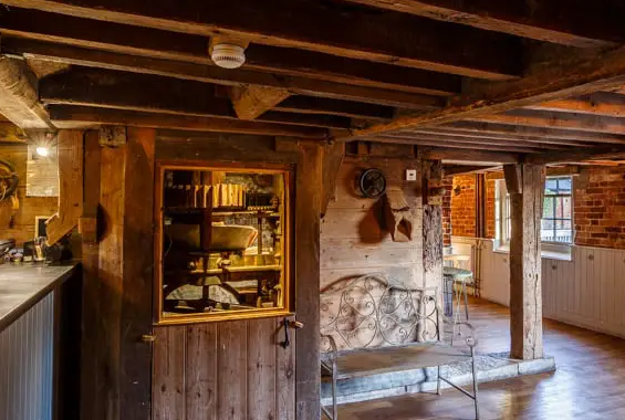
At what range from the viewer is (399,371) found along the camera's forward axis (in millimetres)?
4210

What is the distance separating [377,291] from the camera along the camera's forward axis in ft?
15.9

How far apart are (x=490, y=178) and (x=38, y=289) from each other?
22.5 ft

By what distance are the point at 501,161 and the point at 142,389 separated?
3.41 m

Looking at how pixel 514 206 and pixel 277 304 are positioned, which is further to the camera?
pixel 514 206

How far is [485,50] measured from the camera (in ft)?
5.70

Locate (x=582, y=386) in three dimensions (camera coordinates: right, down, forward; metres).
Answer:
(2.19, 1.43, 4.45)

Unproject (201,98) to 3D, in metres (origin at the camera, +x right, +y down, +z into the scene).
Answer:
(-0.52, -0.53, 2.61)

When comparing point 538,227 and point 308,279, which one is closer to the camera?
point 308,279

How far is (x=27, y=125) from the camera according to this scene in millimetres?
2802

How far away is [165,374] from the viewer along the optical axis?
315 cm

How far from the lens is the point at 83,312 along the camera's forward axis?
314 cm

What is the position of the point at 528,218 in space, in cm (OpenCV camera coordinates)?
(193, 7, 485)

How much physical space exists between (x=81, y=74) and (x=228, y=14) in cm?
126

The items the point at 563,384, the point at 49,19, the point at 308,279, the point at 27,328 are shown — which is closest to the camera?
the point at 49,19

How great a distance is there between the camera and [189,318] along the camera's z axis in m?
3.19

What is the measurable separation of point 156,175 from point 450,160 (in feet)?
9.40

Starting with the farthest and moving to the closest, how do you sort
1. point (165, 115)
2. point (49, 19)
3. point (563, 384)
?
point (563, 384) > point (165, 115) > point (49, 19)

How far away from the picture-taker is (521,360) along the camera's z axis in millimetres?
4824

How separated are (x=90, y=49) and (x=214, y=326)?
6.13 ft

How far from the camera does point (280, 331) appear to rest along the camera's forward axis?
132 inches

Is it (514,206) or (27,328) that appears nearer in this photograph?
(27,328)

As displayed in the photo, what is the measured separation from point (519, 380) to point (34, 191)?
13.0 ft
